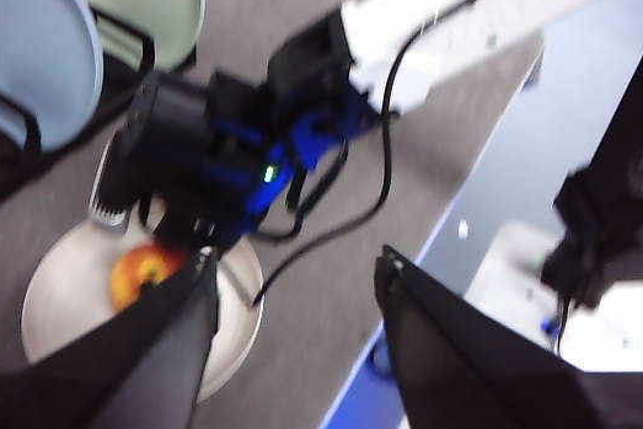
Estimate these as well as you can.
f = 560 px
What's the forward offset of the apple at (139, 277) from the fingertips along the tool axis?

About 12.0 inches along the axis.

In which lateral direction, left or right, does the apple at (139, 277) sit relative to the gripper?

Left.

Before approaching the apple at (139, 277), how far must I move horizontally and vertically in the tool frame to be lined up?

You'd move 5.4 inches to the left and 7.9 inches down.

